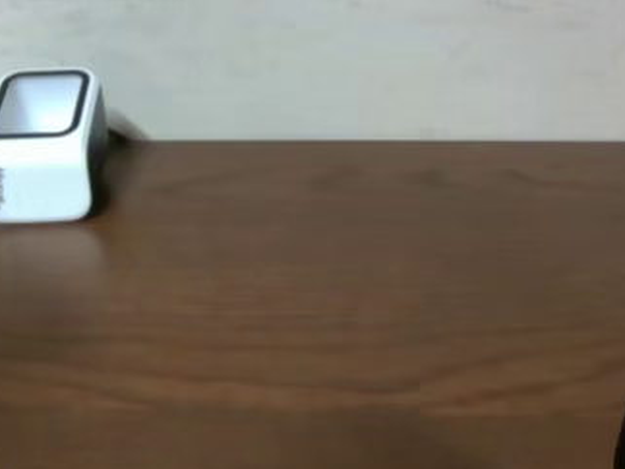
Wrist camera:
[request] Estimate the camera's range to the spot at pixel x=297, y=142. Measure in cm. Tell me briefly.
[reply] 60.3 cm from the camera.
[request] Is the spot at pixel x=546, y=252 more remote from the camera than the spot at pixel x=10, y=18? True or false?
[reply] false
[request] How far away does the spot at pixel x=575, y=18 sit from the point where this was shot (cm)? Tell me briefly.
[reply] Looks like 55.4 cm.
[request] What's the depth of the spot at pixel x=267, y=41 in this frame (cm)? Tell me briefly.
[reply] About 56.4 cm.
[request] What depth would a depth sensor at the camera report for the spot at pixel x=502, y=68 (cm)? Tell me briefly.
[reply] The camera is 57.7 cm from the spot at pixel x=502, y=68.
[request] What's the camera's distance to the spot at pixel x=254, y=245 (cm)? Tell me briefly.
[reply] About 44.6 cm from the camera.
